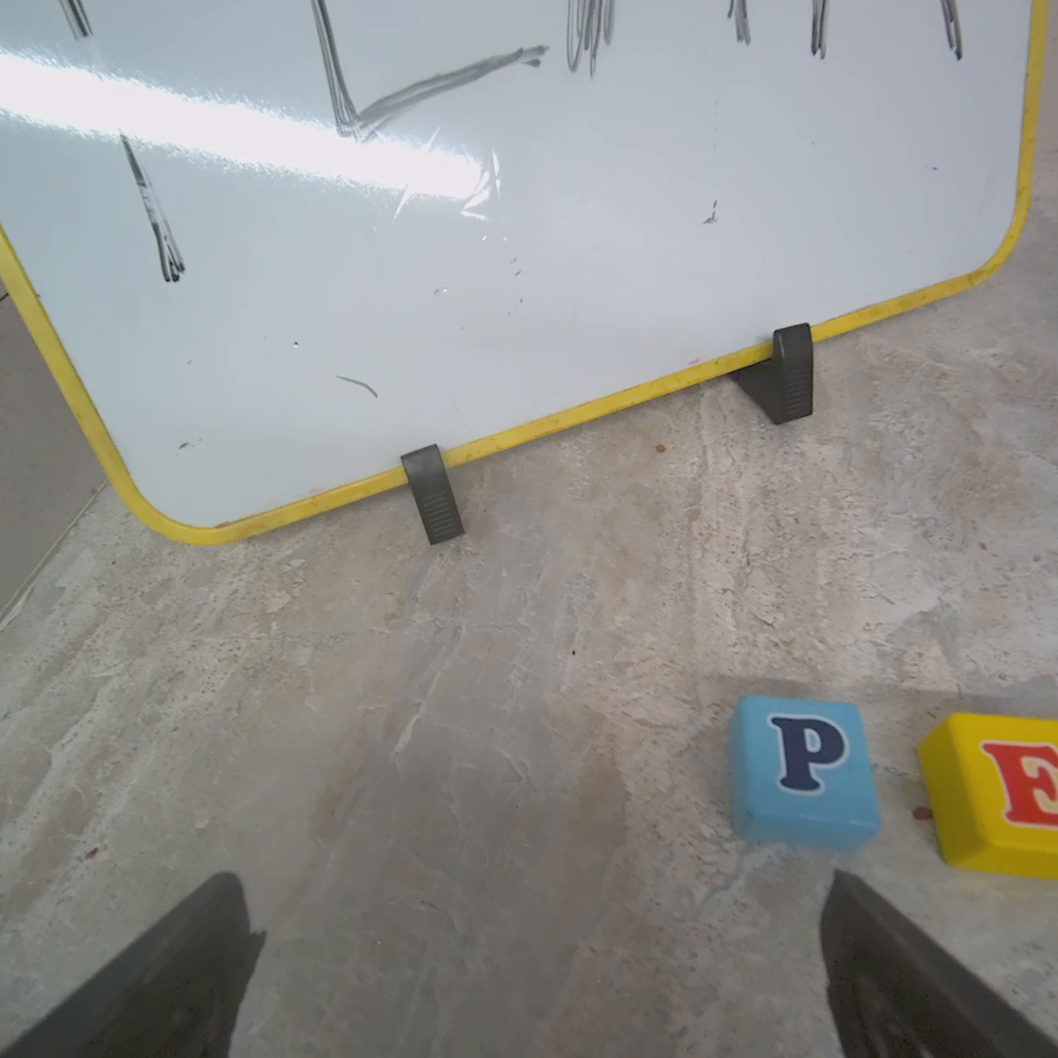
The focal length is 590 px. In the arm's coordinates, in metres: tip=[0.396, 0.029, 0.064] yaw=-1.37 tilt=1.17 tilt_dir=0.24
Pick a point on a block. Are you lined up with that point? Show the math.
Block: pixel (1021, 802)
Spot straight below the gripper: (559, 949)
Error right in the image ≈ 0.103 m
Error up in the image ≈ 0.022 m
Image right, in the arm's axes = (cos(yaw), sin(yaw)) = (cos(-1.37), sin(-1.37)) = (0.199, -0.980)
Image up, in the arm's axes = (-sin(yaw), cos(yaw)) = (0.980, 0.199)
Move = error right * image right + error up * image up = 0.103 * (0.199, -0.980) + 0.022 * (0.980, 0.199) = (0.042, -0.097) m
New position = tip + move = (0.396, 0.029) + (0.042, -0.097) = (0.438, -0.068) m
Length of the move = sqrt(0.042^2 + (-0.097)^2) = 0.106 m
Lined up (within 0.02 m)? 0.106 >= 0.02, so no
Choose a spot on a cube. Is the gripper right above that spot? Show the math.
Cube: pixel (803, 791)
Spot straight below the gripper: (559, 949)
Error right in the image ≈ 0.058 m
Error up in the image ≈ 0.026 m
Image right, in the arm's axes = (cos(yaw), sin(yaw)) = (cos(-1.37), sin(-1.37)) = (0.199, -0.980)
Image up, in the arm's axes = (-sin(yaw), cos(yaw)) = (0.980, 0.199)
Move = error right * image right + error up * image up = 0.058 * (0.199, -0.980) + 0.026 * (0.980, 0.199) = (0.037, -0.052) m
New position = tip + move = (0.396, 0.029) + (0.037, -0.052) = (0.433, -0.023) m
Length of the move = sqrt(0.037^2 + (-0.052)^2) = 0.064 m
Lined up (within 0.02 m)? 0.064 >= 0.02, so no
